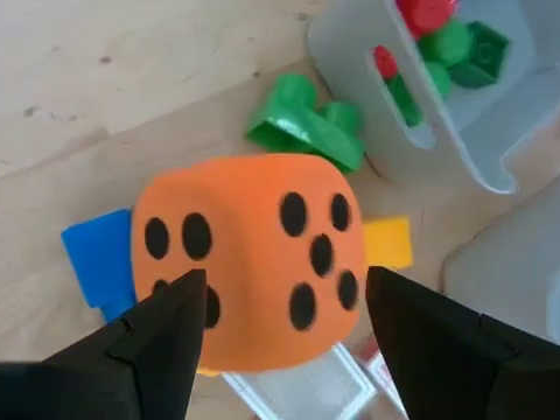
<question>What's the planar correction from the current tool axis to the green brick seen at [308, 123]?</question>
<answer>Right 21 millimetres, then up 32 millimetres.</answer>
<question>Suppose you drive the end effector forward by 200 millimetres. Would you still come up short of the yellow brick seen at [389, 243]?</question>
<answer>No.</answer>
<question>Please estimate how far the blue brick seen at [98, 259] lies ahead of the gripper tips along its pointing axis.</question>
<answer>54 millimetres.</answer>
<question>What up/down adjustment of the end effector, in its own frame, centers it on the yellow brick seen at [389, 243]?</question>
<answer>Down 37 millimetres.</answer>
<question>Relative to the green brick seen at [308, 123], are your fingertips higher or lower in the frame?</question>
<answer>Lower.</answer>
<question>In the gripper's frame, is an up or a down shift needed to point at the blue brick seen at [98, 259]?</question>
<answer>Down.</answer>
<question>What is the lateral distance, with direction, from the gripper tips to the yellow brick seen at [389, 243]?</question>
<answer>Right 72 millimetres.</answer>
